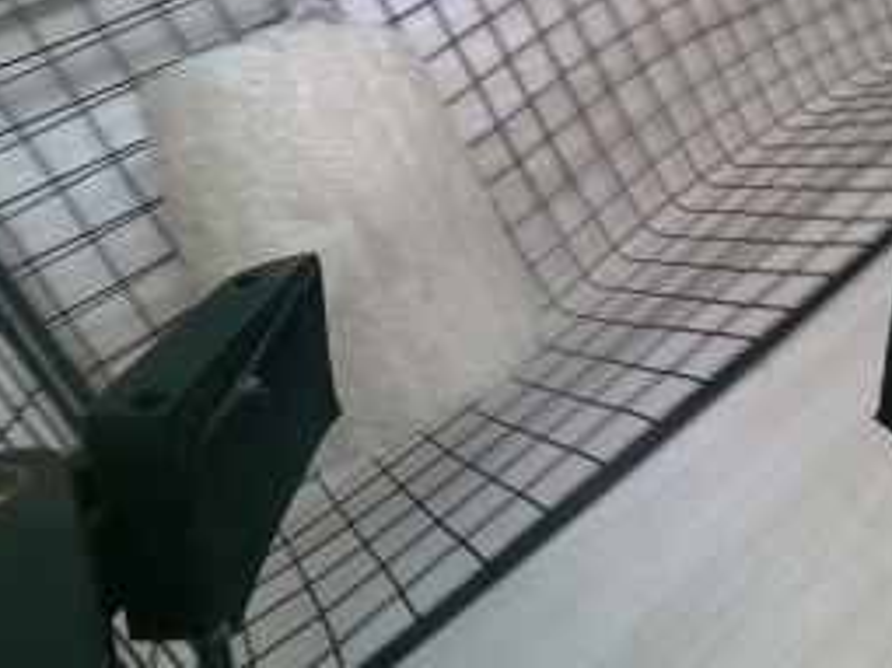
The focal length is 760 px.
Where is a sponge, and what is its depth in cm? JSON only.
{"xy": [309, 155], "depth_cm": 13.3}
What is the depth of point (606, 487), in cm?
13.2
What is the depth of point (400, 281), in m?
0.136
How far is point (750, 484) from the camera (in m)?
0.256
